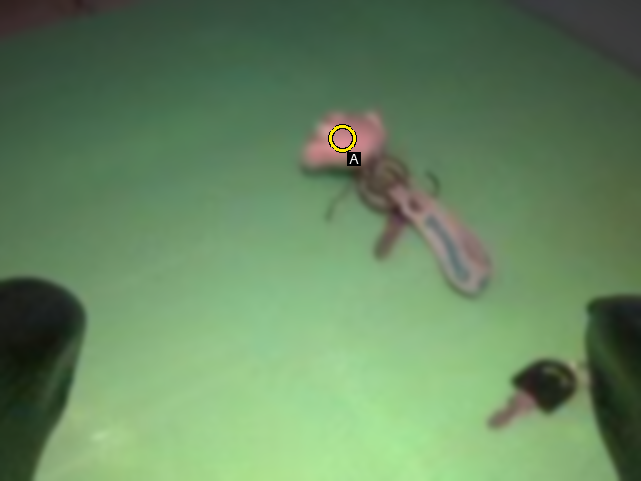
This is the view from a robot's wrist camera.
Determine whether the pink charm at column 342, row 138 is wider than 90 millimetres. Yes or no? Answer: No
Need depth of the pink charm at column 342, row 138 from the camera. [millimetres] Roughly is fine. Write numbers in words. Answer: Four hundred fourteen millimetres
